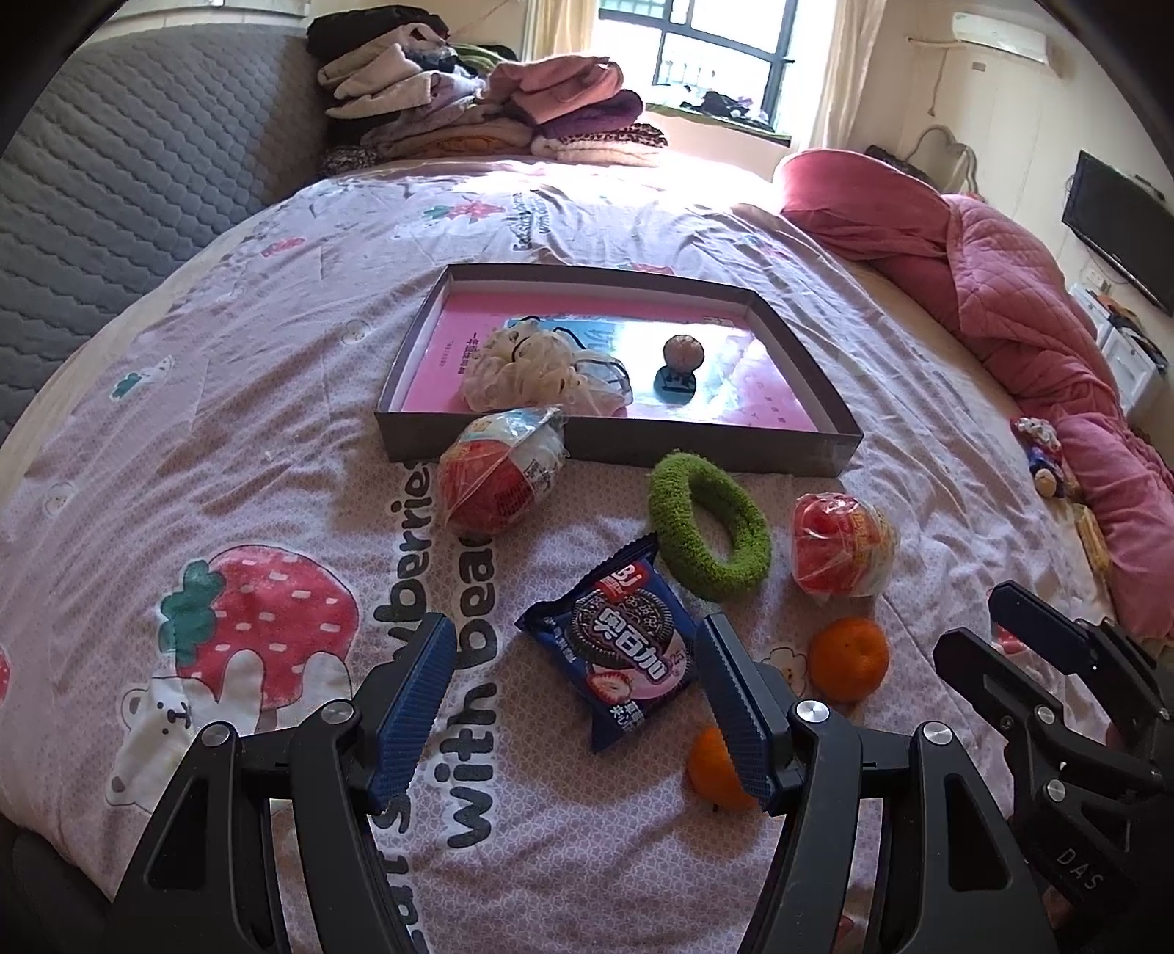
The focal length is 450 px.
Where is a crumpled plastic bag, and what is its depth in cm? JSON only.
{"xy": [544, 368], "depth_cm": 24.1}
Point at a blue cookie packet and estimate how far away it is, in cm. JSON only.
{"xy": [617, 654], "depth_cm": 16.4}
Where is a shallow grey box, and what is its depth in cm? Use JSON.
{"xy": [610, 441], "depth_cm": 24.5}
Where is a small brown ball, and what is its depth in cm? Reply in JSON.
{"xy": [684, 353], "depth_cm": 30.8}
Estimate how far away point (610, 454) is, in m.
0.252
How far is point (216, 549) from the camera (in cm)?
18.3
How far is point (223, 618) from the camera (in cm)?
16.1
